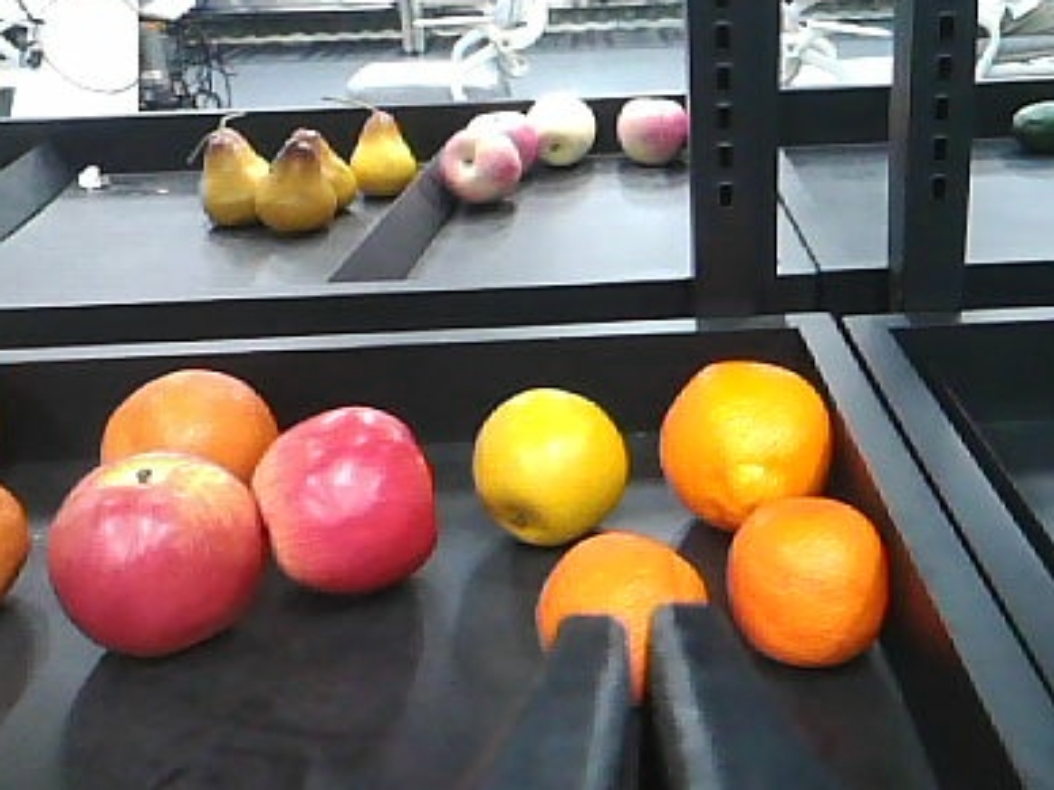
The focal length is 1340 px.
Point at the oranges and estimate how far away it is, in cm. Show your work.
Position in the image: (745, 443)
Edge pixels: (663, 472), (825, 402)
Size in pixels = sqrt((825 - 663)**2 + (472 - 402)**2) = 176 px
Actual size ~ 9.5 cm
Depth = focal length * actual size / size in pixels = 1340 * 9.5 / 176 = 72.3 cm
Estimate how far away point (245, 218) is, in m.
1.359
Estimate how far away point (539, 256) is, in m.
1.244
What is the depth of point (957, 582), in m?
0.550
